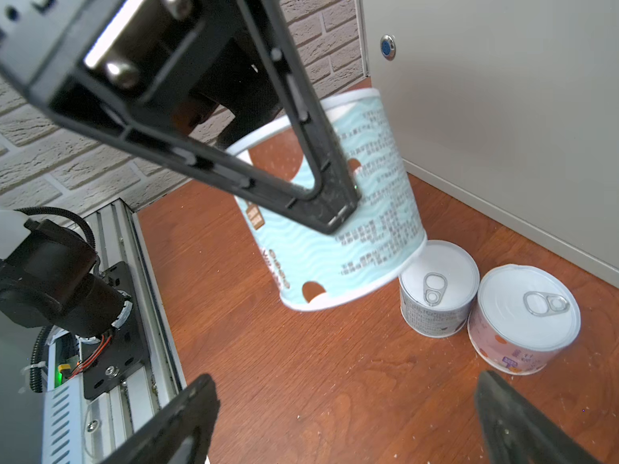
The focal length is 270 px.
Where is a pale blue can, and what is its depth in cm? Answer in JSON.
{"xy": [351, 232], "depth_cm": 9.3}
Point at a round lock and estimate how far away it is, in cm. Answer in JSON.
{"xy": [387, 48], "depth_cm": 34.7}
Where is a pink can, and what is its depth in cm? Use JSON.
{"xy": [525, 315], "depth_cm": 22.4}
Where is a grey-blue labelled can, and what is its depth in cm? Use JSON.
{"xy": [438, 285], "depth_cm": 25.5}
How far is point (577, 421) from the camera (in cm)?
22.3
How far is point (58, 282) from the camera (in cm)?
28.6
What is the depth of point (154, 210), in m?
0.540
